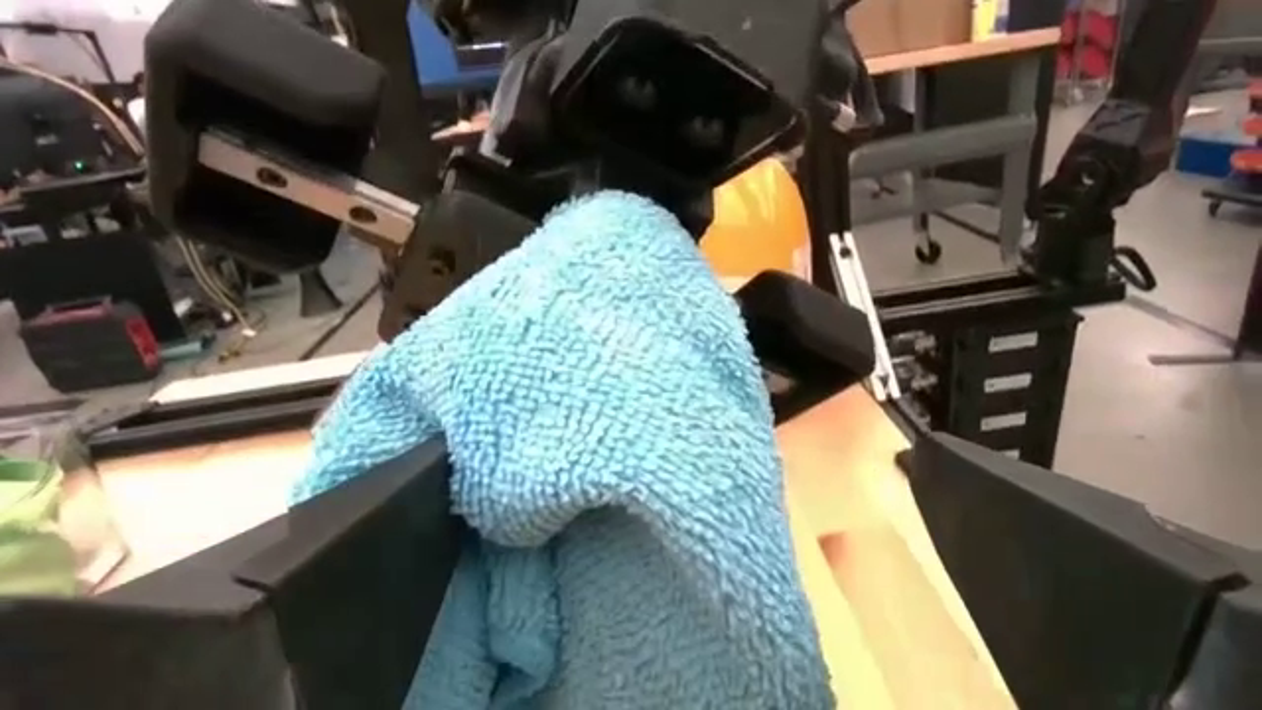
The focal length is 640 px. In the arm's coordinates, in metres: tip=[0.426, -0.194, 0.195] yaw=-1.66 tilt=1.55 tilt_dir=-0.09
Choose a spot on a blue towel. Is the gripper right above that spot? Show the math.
Blue towel: at (624, 604)
Where the gripper would land: (695, 473)
Error right in the image ~ -0.012 m
Error up in the image ~ -0.026 m
Image right, in the arm's axes = (cos(yaw), sin(yaw)) = (cos(-1.66), sin(-1.66)) = (-0.089, -0.996)
Image up, in the arm's axes = (-sin(yaw), cos(yaw)) = (0.996, -0.089)
Move = error right * image right + error up * image up = -0.012 * (-0.089, -0.996) + (-0.026) * (0.996, -0.089) = (-0.025, 0.014) m
Target = tip + move = (0.426, -0.194) + (-0.025, 0.014) = (0.401, -0.180) m
Length of the move = sqrt((-0.025)**2 + 0.014**2) = 0.029 m
Lined up (within 0.02 m)? 0.029 >= 0.02, so no
